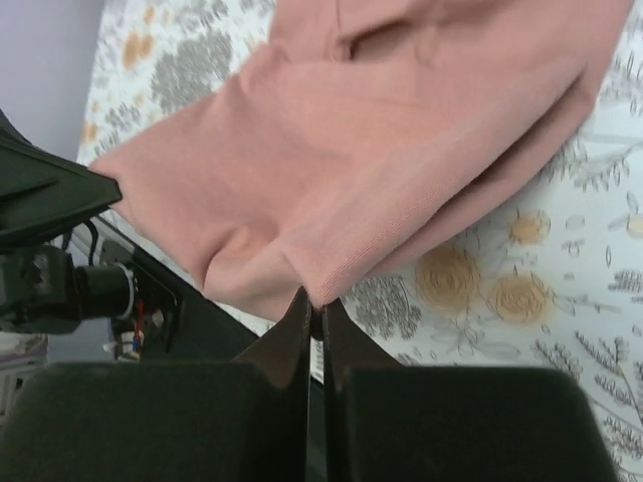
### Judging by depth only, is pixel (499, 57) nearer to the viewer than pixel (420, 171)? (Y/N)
N

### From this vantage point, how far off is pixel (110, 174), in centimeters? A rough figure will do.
24 cm

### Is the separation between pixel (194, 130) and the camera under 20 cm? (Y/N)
N

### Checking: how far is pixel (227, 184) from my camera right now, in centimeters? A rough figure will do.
25 cm

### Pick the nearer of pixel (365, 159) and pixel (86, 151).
pixel (365, 159)

